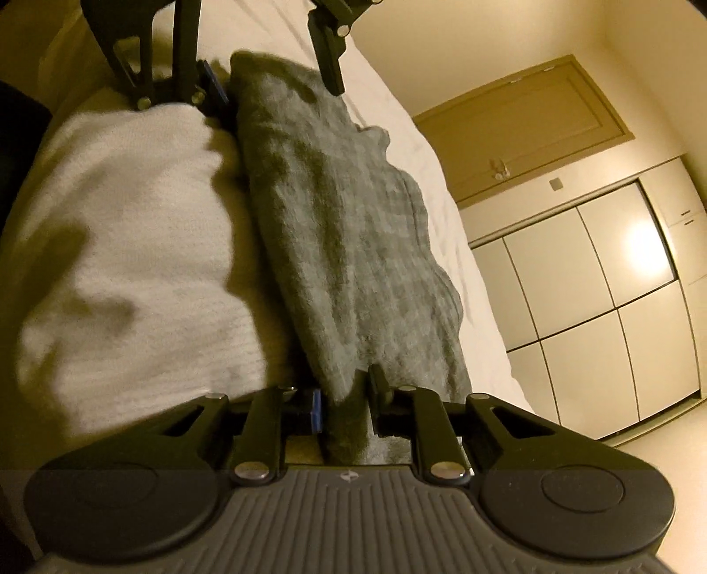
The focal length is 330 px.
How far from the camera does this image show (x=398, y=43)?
5.209ft

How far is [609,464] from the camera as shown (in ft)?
0.150

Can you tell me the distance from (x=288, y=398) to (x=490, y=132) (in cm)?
256.5

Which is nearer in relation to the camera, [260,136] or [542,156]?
[260,136]

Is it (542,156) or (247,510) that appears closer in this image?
(247,510)

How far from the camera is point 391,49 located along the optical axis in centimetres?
163.0

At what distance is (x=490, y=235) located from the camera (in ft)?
7.014

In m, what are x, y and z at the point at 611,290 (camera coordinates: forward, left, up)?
(1.746, -1.784, 0.064)

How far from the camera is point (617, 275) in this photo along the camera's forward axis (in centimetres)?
171.8

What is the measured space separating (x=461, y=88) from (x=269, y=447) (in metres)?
2.785

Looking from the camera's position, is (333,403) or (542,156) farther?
(542,156)

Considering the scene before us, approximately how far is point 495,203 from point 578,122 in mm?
992

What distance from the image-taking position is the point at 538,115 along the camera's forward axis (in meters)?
1.867

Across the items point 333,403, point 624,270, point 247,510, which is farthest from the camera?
point 624,270

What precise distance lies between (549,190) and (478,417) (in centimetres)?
239.0

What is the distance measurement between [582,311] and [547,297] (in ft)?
0.951

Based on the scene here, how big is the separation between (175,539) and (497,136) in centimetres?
259.6

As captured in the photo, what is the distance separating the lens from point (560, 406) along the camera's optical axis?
74.71 inches

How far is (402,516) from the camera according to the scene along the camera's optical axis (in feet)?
0.142

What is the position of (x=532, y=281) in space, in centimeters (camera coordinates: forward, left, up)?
(202.2, -123.2, 12.9)

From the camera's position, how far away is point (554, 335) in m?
1.945

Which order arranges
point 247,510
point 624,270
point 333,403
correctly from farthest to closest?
1. point 624,270
2. point 333,403
3. point 247,510

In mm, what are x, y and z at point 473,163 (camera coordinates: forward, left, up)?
(2130, -875, 1003)
